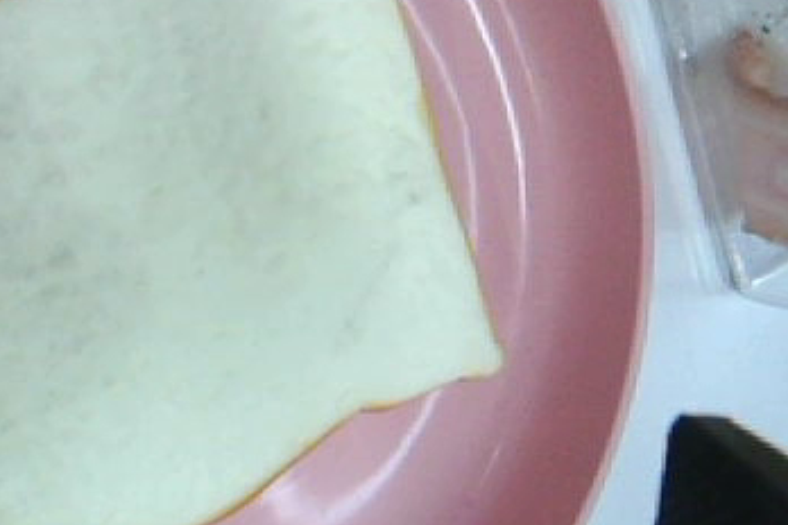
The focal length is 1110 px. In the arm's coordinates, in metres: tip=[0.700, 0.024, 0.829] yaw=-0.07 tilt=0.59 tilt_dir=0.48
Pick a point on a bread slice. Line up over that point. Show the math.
Bread slice: at (136, 234)
Going straight down, the gripper lands at: (45, 370)
Gap right in the picture: about 0.016 m
Gap up in the picture: about 0.022 m
Picture right, in the arm's axes = (cos(yaw), sin(yaw)) = (cos(-0.07), sin(-0.07)) = (0.998, -0.070)
Picture up, in the arm's axes = (-sin(yaw), cos(yaw)) = (0.070, 0.998)
Move = gap right * picture right + gap up * picture up = 0.016 * (0.998, -0.070) + 0.022 * (0.070, 0.998) = (0.018, 0.021) m
Goal = tip + move = (0.700, 0.024) + (0.018, 0.021) = (0.718, 0.045) m
Length of the move = sqrt(0.018^2 + 0.021^2) = 0.028 m
Lined up to begin with (within 0.02 m)? 0.028 >= 0.02, so no
